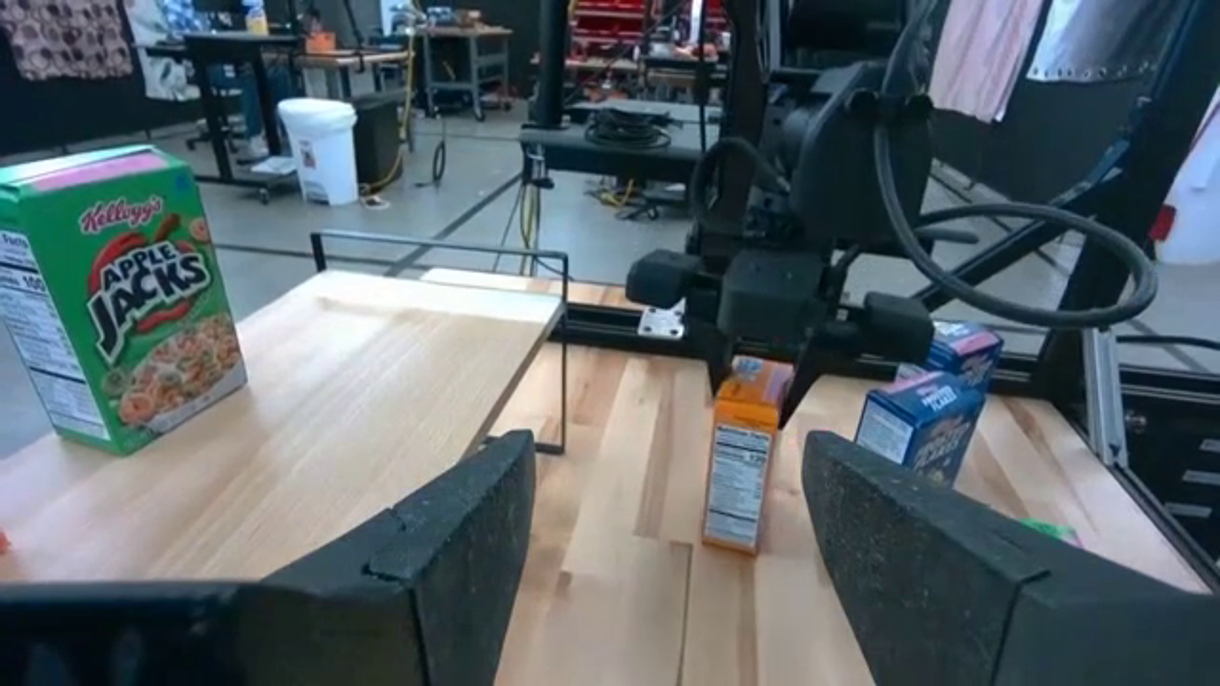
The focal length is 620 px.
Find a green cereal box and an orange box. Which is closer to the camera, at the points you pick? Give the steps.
Green cereal box: at (117, 315), depth: about 26.5 cm
Orange box: at (752, 391), depth: about 40.8 cm
Compare the depths: 26.5 < 40.8
Answer: green cereal box
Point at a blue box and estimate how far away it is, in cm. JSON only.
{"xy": [921, 412], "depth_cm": 39.4}
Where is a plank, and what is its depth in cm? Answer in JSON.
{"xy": [384, 374], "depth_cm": 35.6}
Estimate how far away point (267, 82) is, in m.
3.87
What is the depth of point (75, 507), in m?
0.25
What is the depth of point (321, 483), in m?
0.27
